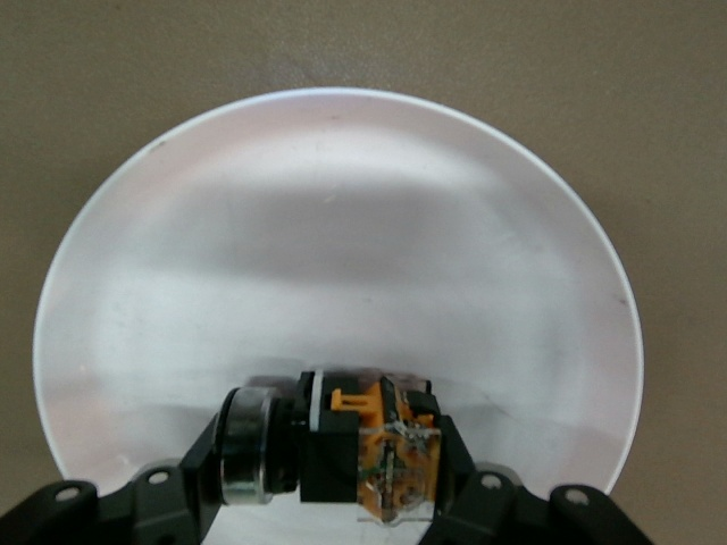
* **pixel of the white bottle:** not in the image
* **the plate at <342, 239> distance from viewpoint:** 13.9 centimeters
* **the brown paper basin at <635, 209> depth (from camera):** brown paper basin not visible
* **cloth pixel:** no cloth in this image
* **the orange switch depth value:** 12.4 centimeters
